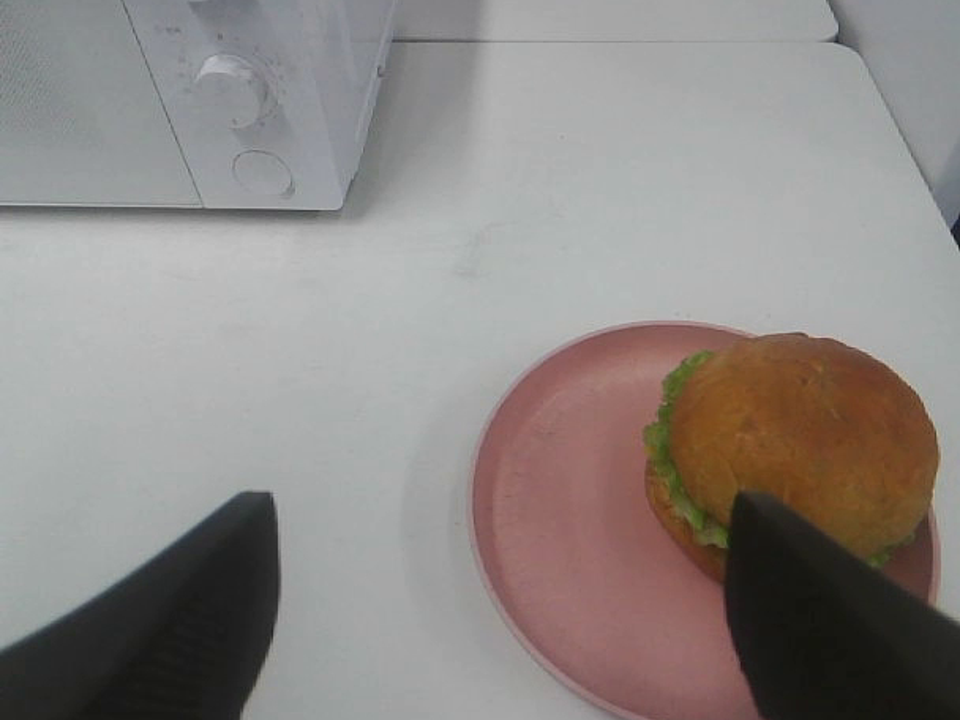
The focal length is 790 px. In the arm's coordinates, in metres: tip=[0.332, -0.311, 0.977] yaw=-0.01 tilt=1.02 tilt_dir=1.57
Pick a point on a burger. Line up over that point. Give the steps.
Burger: at (798, 441)
Going straight down, the gripper lands: below the picture
Offset right in the picture ~ 0.113 m
Offset up in the picture ~ 0.101 m
Picture right, in the arm's axes = (cos(yaw), sin(yaw)) = (cos(-0.01), sin(-0.01)) = (1.000, -0.010)
Picture up, in the arm's axes = (-sin(yaw), cos(yaw)) = (0.010, 1.000)
Move = offset right * picture right + offset up * picture up = 0.113 * (1.000, -0.010) + 0.101 * (0.010, 1.000) = (0.114, 0.100) m
Goal = tip + move = (0.332, -0.311) + (0.114, 0.100) = (0.446, -0.211) m
Length of the move = sqrt(0.114**2 + 0.100**2) = 0.152 m
Lined up before the move (within 0.02 m)? 0.152 >= 0.02, so no
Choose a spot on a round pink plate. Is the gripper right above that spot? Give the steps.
Round pink plate: at (561, 528)
Going straight down, the gripper lands: below the picture
Offset right in the picture ~ 0.029 m
Offset up in the picture ~ 0.108 m
Picture right, in the arm's axes = (cos(yaw), sin(yaw)) = (cos(-0.01), sin(-0.01)) = (1.000, -0.010)
Picture up, in the arm's axes = (-sin(yaw), cos(yaw)) = (0.010, 1.000)
Move = offset right * picture right + offset up * picture up = 0.029 * (1.000, -0.010) + 0.108 * (0.010, 1.000) = (0.030, 0.108) m
Goal = tip + move = (0.332, -0.311) + (0.030, 0.108) = (0.362, -0.203) m
Length of the move = sqrt(0.030**2 + 0.108**2) = 0.112 m
Lined up (within 0.02 m)? 0.112 >= 0.02, so no
